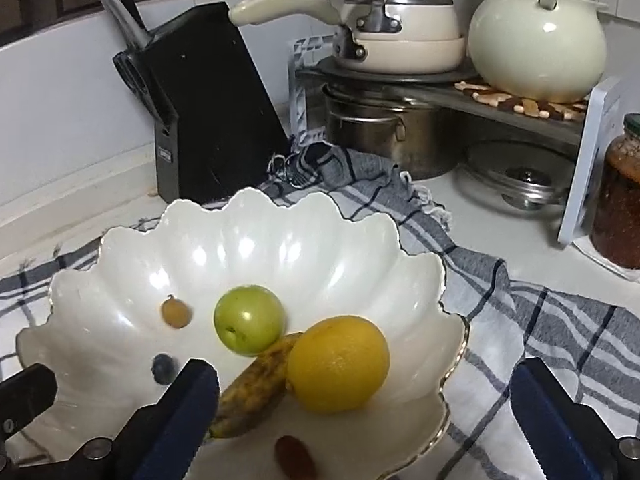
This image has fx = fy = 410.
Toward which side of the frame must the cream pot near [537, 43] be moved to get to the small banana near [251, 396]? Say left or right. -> left
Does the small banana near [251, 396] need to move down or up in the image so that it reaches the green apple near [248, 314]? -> up
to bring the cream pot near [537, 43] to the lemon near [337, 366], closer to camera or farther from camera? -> closer
